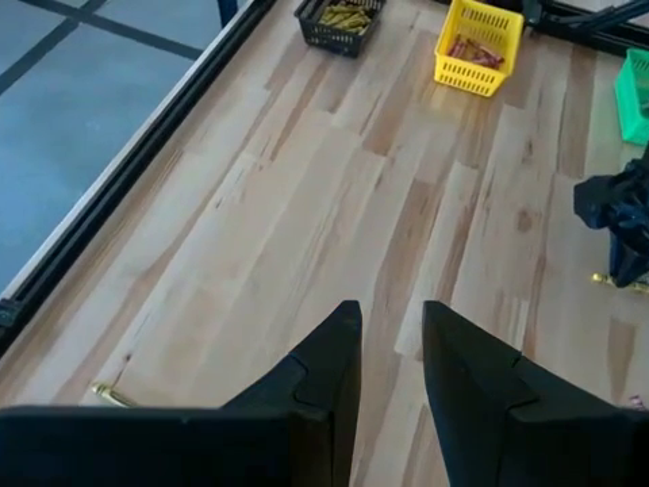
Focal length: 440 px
The depth of the point at <239, 34> is 68.1 cm.
Straight-line distance, the point at <450, 144> to the point at <154, 58>: 170.7 cm.
Between the point at <541, 283> and the point at <450, 144>, the object deeper in the scene is the point at <450, 144>.
